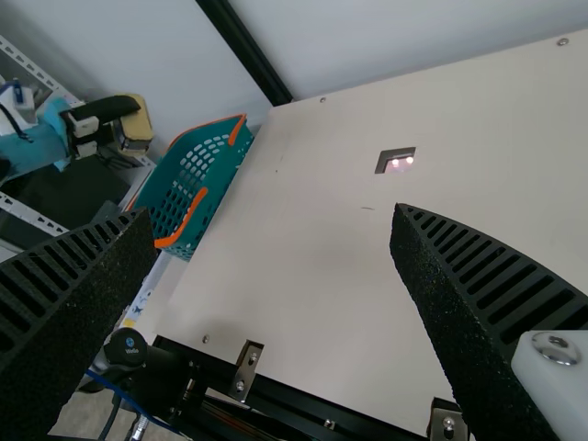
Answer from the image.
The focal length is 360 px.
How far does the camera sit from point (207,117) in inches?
45.2in
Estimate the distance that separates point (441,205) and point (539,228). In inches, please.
4.8in
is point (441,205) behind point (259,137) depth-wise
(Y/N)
N
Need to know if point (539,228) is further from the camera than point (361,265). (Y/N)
N
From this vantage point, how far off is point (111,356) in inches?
18.4in
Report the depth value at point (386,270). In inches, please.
19.4in
